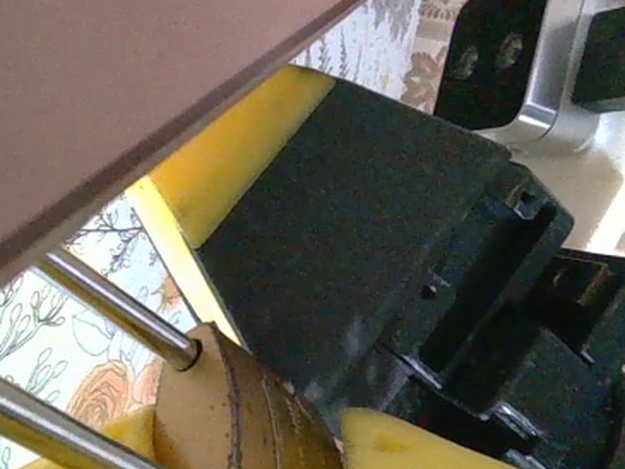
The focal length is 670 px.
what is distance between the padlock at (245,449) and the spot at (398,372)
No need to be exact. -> I get 5 centimetres.
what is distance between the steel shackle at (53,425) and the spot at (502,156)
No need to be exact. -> I get 8 centimetres.
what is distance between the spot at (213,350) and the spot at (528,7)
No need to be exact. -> I get 12 centimetres.
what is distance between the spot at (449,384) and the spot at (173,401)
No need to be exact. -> I get 6 centimetres.
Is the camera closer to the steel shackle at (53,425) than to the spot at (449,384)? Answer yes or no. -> yes
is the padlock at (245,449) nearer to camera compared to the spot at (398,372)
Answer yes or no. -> yes
